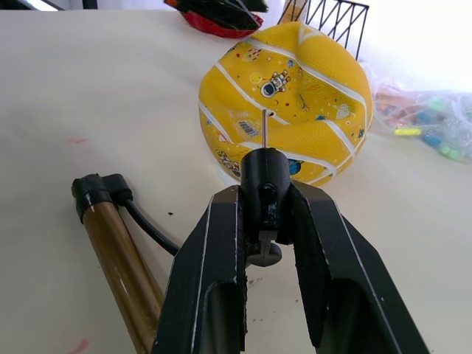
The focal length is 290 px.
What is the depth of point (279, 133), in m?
0.250
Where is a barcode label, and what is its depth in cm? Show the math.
Location: (248, 128)
Edge pixels: (239, 120), (256, 136)
Size in pixels = sqrt((256 - 239)^2 + (136 - 120)^2) = 23 px
Actual size: about 2.3 cm
Distance from the camera = focal length * actual size / size in pixels = 290 * 2.3 / 23 = 29.0 cm
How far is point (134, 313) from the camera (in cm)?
19.5
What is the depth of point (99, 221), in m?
0.226
